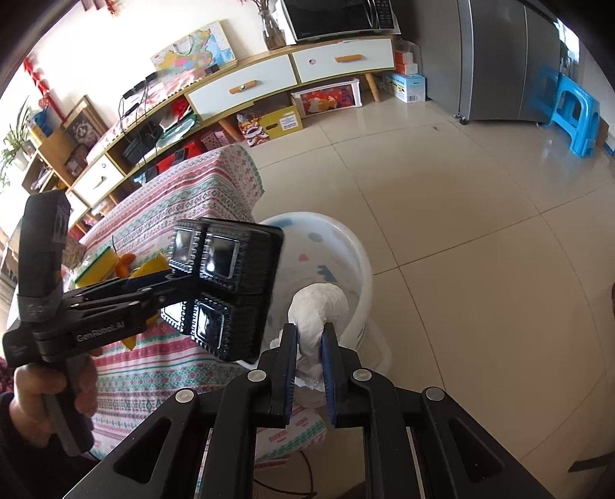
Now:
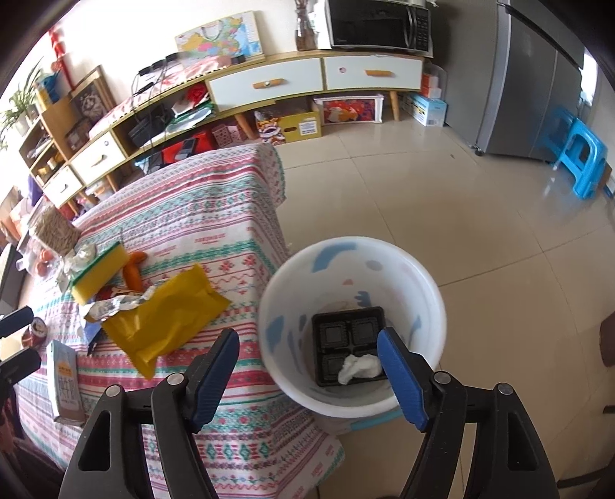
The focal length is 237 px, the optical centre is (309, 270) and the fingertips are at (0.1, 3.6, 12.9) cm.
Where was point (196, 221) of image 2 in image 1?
[169, 222]
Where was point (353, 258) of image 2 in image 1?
[296, 233]
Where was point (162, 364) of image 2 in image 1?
[141, 338]
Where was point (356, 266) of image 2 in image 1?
[302, 240]
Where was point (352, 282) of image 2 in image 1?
[307, 257]
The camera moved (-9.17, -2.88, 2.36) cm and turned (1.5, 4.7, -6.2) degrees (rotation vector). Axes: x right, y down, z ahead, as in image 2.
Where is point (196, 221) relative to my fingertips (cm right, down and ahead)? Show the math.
In image 1: (169, 222)
Lens distortion: too large to triangulate
Depth ≈ 29.6 cm
Right of the camera ≈ -15.6 cm
Down from the camera ≈ -6.8 cm
From the fingertips = (right, down, depth) − fingertips = (-15.6, -6.8, 29.6) − (0.1, 3.6, 12.9) = (-15.7, -10.4, 16.7) cm
Between the fingers? no
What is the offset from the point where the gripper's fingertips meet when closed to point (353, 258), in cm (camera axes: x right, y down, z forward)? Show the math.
In image 1: (296, 233)
Lens distortion: small
Corrected for the turn = (296, 233) rotated by (-1.5, -4.7, 6.2) degrees = (280, 237)
Parallax in x = 280 − 353 = -73 px
Pixels from centre = 280 − 309 = -29 px
Depth = (focal length × move right − pixels from centre × move ahead) / parallax = (237 × (-9.17) − (-29) × 2.36) / (-73) = (-2173.29 − (-68.44)) / (-73) = -2104.85 / (-73) = 28.8 cm
Right of the camera = (x − centre x) × depth / focal length = (353 − 309) × 28.8 / 237 = 5.3 cm
Down from the camera = (y − centre y) × depth / focal length = (258 − 270) × 28.8 / 237 = -1.5 cm
From the fingertips = (right, down, depth) − fingertips = (5.3, -1.5, 28.8) − (0.1, 3.6, 12.9) = (5.2, -5.1, 15.9) cm
Between the fingers? no
